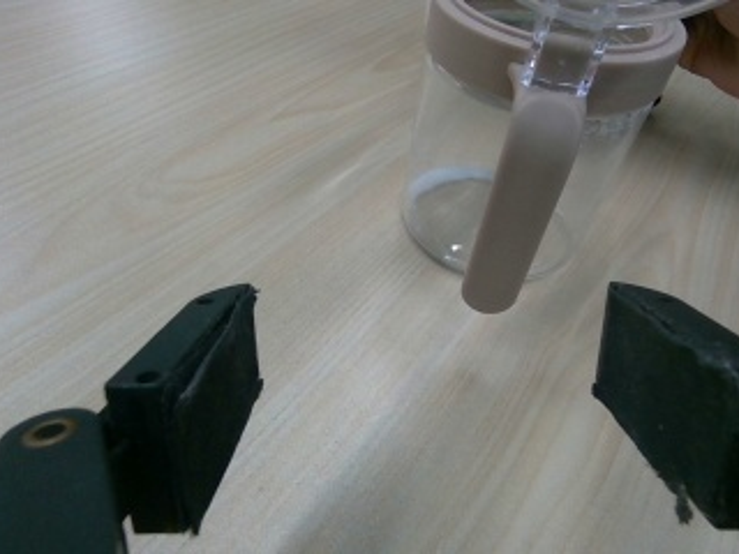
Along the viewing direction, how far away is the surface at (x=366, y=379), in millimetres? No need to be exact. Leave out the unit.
168
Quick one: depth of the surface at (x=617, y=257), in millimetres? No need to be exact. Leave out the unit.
216
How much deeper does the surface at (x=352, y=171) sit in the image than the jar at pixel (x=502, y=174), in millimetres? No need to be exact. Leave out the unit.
114
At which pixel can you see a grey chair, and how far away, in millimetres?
not in frame
